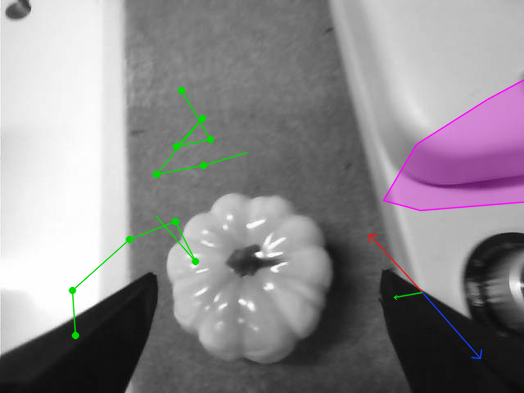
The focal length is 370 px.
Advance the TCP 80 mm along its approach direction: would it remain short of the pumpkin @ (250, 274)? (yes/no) No
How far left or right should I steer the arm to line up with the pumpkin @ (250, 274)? 9 mm left
